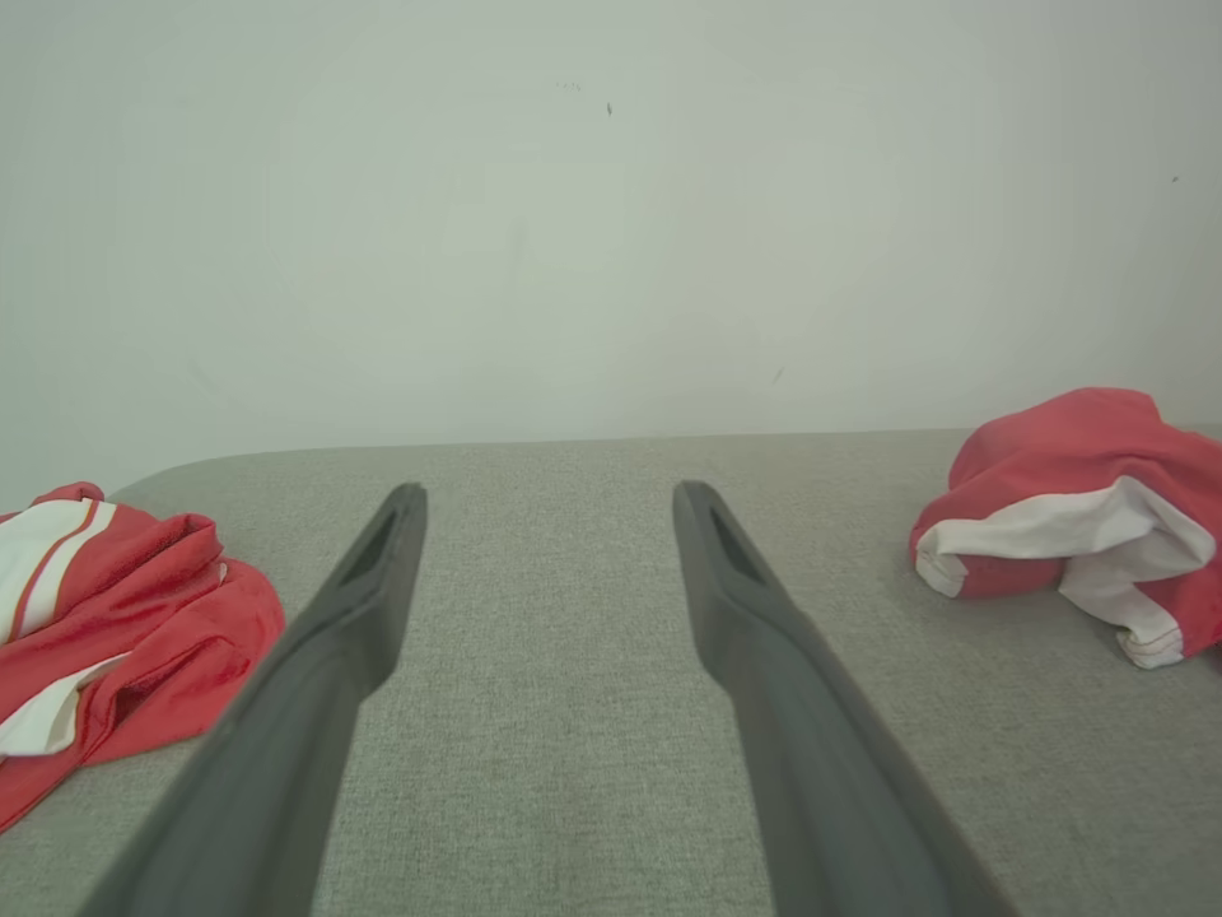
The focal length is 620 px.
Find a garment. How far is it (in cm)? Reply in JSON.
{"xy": [1102, 447], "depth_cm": 24.0}
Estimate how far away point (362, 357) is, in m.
0.611
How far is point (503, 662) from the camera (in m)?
0.268
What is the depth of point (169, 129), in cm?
52.4
